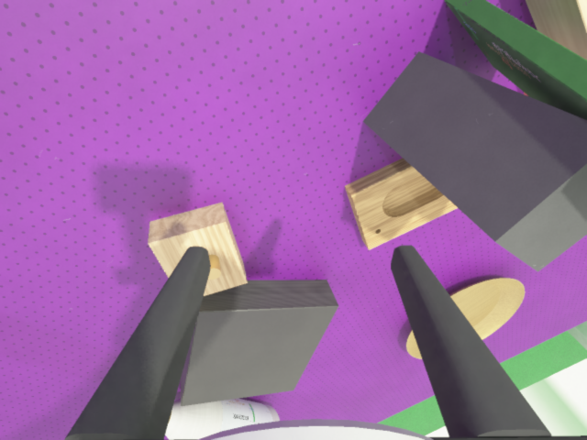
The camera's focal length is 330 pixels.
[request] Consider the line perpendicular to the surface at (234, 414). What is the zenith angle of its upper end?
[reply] 84 degrees
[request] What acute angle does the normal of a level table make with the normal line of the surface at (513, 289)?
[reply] 29 degrees
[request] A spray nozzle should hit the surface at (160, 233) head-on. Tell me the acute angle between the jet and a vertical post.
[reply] 90 degrees
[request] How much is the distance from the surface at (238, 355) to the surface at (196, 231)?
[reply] 15 centimetres
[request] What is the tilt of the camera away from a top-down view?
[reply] 41 degrees
